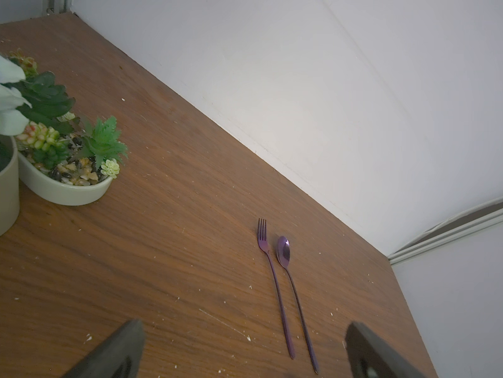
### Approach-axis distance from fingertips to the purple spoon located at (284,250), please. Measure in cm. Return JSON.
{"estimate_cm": 28.9}

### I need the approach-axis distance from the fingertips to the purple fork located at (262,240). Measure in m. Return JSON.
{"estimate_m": 0.293}

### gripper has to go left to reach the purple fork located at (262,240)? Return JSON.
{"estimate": false}

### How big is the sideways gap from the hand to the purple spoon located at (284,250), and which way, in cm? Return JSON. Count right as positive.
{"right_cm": 8.7}

